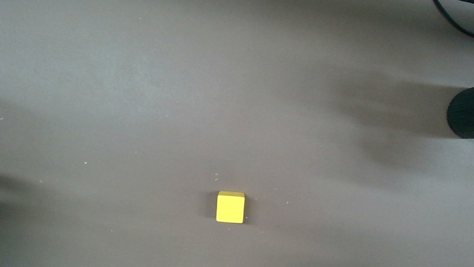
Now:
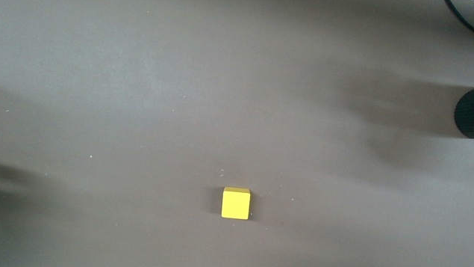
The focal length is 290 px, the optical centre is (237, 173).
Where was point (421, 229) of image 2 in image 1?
[417, 230]
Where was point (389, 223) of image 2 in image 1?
[384, 225]
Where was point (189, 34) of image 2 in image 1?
[182, 39]
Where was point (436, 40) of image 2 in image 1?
[427, 42]
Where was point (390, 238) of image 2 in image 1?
[386, 240]
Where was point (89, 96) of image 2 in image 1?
[83, 103]
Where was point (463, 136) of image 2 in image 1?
[457, 136]
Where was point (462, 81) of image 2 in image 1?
[454, 81]
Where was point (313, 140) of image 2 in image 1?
[306, 142]
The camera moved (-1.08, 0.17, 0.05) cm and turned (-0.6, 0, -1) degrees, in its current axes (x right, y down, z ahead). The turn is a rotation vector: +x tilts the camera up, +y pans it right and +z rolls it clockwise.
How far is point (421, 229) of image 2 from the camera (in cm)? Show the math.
In image 1: (417, 230)
Lens distortion: small
Without the rotation = (417, 230) rotated by (0.6, 0, 1) degrees = (416, 230)
Shift in x = 416 - 421 = -5 px, too small to triangulate
Depth ~ 57.9 cm
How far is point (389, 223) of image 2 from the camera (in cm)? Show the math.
In image 1: (384, 225)
Lens distortion: small
Without the rotation = (384, 225) rotated by (0.6, 0, 1) degrees = (383, 224)
Shift in x = 383 - 389 = -6 px, too small to triangulate
Depth ~ 58.0 cm
